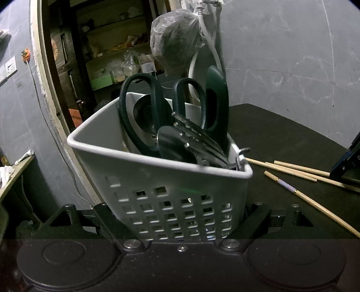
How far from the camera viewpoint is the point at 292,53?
33.5 centimetres

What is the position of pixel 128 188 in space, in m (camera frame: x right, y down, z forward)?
(-0.024, 0.015, 0.073)

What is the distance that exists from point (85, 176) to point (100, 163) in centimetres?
97.0

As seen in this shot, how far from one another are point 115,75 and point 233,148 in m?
2.092

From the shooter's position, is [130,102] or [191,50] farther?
[191,50]

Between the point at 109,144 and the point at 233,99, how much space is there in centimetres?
77.0

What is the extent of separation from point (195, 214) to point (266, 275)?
52 millimetres

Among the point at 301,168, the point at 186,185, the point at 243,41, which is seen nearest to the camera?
the point at 186,185

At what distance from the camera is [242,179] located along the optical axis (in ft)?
0.239

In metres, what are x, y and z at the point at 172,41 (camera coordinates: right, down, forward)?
(-0.035, -0.433, 0.532)

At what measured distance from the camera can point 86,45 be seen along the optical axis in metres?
1.440

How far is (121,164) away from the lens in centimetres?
6.4

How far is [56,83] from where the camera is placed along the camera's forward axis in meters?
0.662

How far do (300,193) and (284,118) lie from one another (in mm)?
347

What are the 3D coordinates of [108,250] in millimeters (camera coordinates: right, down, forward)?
(-28, 37, 53)

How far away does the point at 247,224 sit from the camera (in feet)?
0.235

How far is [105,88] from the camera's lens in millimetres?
1745

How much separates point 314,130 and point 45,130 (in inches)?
44.56

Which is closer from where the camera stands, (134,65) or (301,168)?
(301,168)

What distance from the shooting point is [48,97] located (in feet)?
2.018

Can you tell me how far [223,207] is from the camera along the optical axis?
0.085m

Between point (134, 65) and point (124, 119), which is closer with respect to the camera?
point (124, 119)

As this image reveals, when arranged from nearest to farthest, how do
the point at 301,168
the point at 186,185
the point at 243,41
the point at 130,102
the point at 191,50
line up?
the point at 186,185, the point at 130,102, the point at 301,168, the point at 243,41, the point at 191,50
